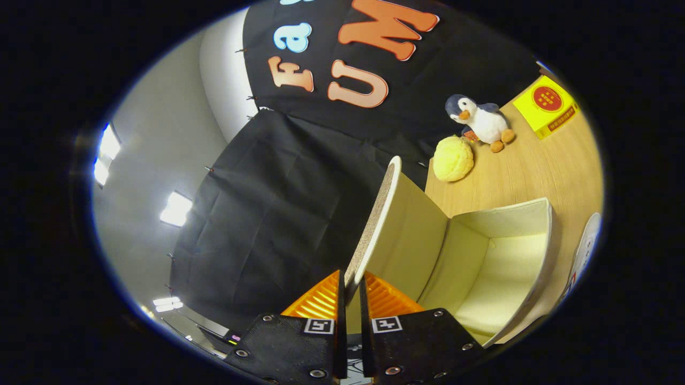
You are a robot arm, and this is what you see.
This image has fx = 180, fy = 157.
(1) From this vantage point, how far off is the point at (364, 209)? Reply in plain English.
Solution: The point at (364, 209) lies at roughly 1022 millimeters from the camera.
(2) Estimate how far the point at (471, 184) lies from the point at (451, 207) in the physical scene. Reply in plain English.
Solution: The Euclidean distance from the point at (451, 207) to the point at (471, 184) measures 120 millimeters.
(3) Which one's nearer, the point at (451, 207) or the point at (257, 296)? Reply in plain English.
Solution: The nearer to the camera, of the point at (451, 207) and the point at (257, 296), is the point at (451, 207).
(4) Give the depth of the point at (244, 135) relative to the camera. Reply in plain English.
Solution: The camera depth at the point at (244, 135) is 1047 millimeters.
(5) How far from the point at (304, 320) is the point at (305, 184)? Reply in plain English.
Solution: The point at (305, 184) and the point at (304, 320) are 982 millimeters apart.
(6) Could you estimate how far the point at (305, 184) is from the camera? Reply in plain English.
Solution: The estimated depth of the point at (305, 184) from the camera is 1001 millimeters.
